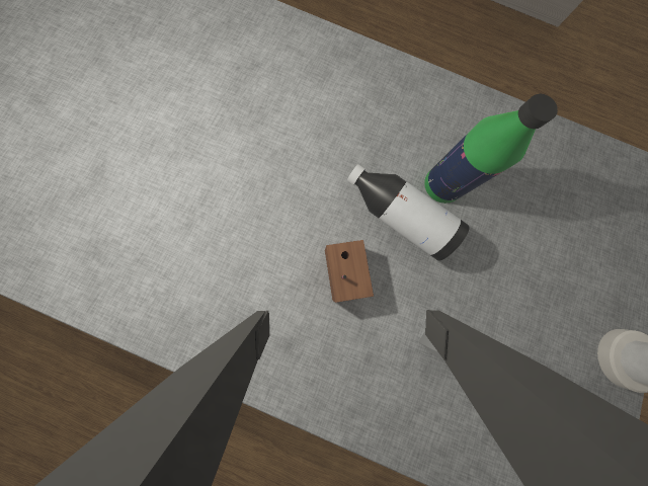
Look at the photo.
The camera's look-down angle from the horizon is 80 deg.
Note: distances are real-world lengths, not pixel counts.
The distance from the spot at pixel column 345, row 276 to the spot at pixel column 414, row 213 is 134 mm.
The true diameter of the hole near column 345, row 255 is 11 mm.
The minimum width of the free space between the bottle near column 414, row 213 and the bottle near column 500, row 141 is 27 mm.
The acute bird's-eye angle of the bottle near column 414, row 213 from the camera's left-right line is 36 deg.
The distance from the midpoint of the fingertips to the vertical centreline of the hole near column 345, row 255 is 69 mm.
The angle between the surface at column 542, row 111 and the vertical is 90 deg.
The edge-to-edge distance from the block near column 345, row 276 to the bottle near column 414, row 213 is 48 mm.
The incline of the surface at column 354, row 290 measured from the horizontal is 0 deg.
